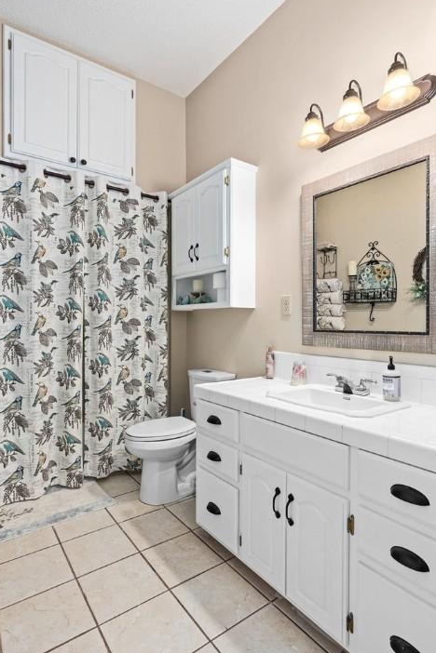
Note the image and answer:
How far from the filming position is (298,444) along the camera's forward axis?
1.33m

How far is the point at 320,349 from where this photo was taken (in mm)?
1959

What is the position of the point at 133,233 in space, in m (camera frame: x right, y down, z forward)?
(-0.61, -0.67, 2.72)

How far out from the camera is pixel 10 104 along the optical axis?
7.70 ft

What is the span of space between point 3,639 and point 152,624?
522 millimetres

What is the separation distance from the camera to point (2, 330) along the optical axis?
7.40 feet

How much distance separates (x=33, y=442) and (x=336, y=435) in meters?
1.95

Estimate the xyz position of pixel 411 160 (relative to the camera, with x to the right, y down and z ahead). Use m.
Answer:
(0.79, -0.68, 1.54)

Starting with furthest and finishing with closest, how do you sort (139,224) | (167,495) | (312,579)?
(139,224) → (167,495) → (312,579)

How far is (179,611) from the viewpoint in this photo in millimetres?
1467

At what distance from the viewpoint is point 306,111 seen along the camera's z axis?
2034 millimetres

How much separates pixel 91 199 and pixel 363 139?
5.76ft

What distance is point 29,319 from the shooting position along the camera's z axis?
2.32 m

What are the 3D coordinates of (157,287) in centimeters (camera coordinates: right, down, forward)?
(-46, -30, 285)

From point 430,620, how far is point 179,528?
1351mm

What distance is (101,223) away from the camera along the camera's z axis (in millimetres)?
2552

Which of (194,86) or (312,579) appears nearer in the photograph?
(312,579)

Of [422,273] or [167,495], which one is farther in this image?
[167,495]

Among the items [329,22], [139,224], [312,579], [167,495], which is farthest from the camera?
[139,224]

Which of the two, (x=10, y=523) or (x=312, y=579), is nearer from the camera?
(x=312, y=579)

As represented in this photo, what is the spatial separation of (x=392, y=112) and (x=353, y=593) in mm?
1812

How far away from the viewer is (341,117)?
1641 mm

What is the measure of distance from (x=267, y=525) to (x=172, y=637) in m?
0.50
